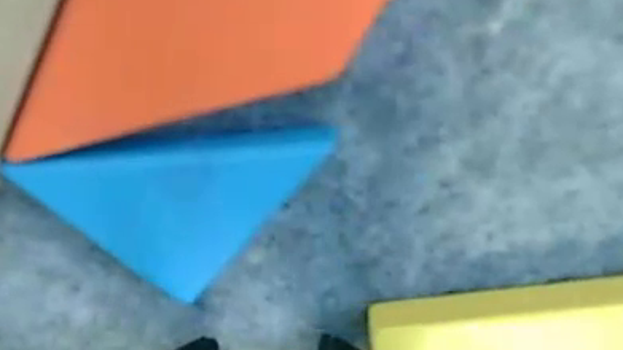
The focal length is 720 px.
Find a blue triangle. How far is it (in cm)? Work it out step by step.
Location: (172, 207)
Edge pixels: (168, 141), (179, 298)
Size in pixels = sqrt((179 - 168)**2 + (298 - 141)**2) = 157 px
Physical size ~ 2.4 cm
Distance from the camera = focal length * physical size / size in pixels = 720 * 2.4 / 157 = 11.0 cm
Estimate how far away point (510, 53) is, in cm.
9.8
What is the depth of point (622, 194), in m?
0.106
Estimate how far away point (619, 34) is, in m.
0.096
